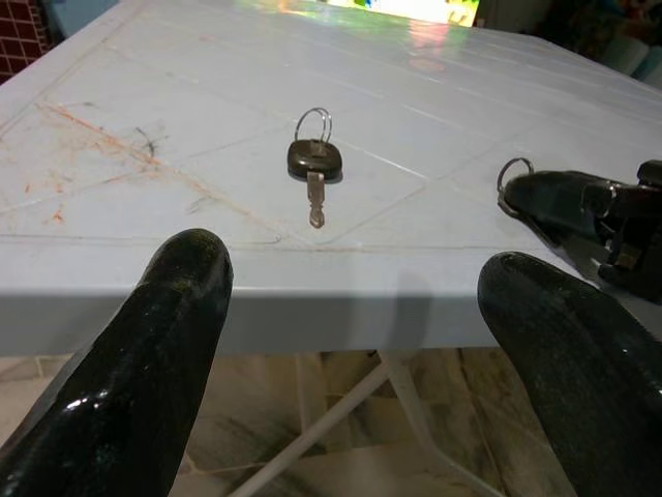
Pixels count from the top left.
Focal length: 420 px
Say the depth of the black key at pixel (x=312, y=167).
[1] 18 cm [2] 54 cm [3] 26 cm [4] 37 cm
3

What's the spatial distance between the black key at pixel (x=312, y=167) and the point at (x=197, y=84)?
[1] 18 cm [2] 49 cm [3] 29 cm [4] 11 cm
1

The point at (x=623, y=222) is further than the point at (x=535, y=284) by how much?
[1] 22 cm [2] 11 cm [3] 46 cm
2

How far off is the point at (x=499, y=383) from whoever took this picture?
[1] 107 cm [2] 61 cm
1

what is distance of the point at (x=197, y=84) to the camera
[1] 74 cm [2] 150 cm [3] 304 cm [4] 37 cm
4

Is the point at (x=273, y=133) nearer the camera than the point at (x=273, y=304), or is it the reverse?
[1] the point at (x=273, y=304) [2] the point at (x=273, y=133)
1

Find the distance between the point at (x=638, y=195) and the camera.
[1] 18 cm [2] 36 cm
1

